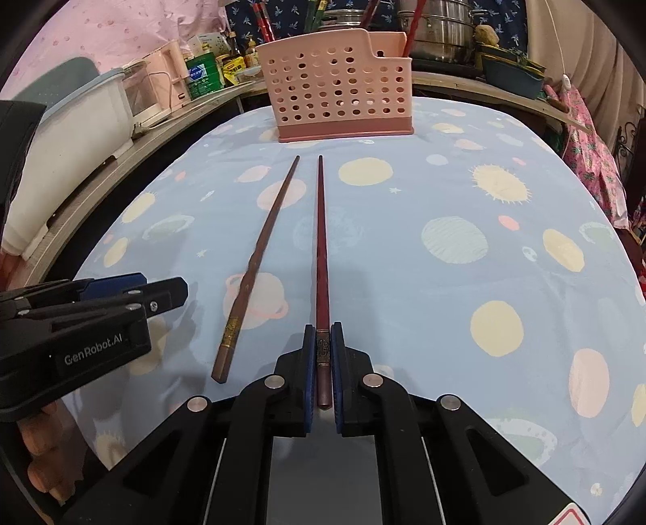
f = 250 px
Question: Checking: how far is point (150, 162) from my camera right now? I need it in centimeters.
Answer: Maybe 34.7 cm.

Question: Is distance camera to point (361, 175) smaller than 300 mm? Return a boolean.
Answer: true

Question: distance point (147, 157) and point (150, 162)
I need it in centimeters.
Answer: Roughly 2.1 cm.

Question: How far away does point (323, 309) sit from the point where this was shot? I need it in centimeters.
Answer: About 13.5 cm from the camera.

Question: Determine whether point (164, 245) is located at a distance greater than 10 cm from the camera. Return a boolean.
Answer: true

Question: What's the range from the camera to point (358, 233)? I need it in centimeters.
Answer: I'd estimate 17.3 cm.

